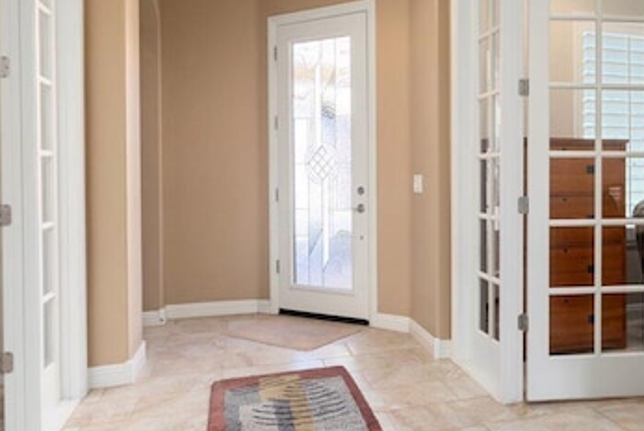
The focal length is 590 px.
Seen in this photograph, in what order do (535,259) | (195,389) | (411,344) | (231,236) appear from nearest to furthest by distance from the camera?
(535,259), (195,389), (411,344), (231,236)

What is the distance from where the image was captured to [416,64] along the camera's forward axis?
12.8ft

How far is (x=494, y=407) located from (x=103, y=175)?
234cm

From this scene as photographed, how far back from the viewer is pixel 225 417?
114 inches

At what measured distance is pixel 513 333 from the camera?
278 centimetres

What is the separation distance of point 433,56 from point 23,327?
252 centimetres

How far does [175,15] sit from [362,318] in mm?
2806

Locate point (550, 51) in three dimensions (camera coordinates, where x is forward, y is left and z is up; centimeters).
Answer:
(266, -110, 80)

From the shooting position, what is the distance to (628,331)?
2779 millimetres

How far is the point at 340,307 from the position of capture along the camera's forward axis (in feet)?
15.2

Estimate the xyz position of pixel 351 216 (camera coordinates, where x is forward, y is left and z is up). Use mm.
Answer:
(4567, -249, -4)

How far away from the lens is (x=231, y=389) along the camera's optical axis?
3265 millimetres

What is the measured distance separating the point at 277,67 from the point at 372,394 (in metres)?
2.88

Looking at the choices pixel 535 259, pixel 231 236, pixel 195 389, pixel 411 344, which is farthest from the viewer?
pixel 231 236

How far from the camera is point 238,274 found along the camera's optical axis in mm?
5059

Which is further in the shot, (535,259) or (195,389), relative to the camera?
(195,389)

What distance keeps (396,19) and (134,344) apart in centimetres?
268

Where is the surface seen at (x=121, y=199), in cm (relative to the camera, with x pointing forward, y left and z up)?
(336, 103, 9)

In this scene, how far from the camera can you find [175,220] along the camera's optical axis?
4968 millimetres

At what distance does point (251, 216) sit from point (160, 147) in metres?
0.88

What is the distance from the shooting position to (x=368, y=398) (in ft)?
9.88

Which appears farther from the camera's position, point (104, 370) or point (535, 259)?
point (104, 370)

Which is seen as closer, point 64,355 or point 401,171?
point 64,355
